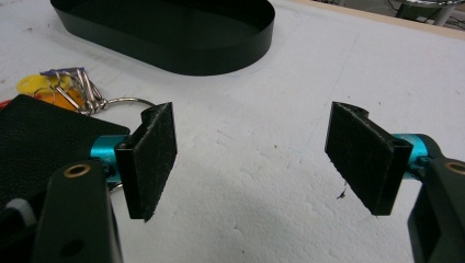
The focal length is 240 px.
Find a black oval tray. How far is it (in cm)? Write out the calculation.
Pixel: (202, 37)
Edge pixels: (82, 37), (271, 37)
Apparent span = 271 - 82 = 189 px
True span ≈ 21.9 cm
Depth = focal length × true span / apparent span = 240 × 21.9 / 189 = 27.8 cm
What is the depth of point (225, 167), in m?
0.164
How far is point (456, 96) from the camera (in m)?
0.208
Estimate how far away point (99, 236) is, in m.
0.049
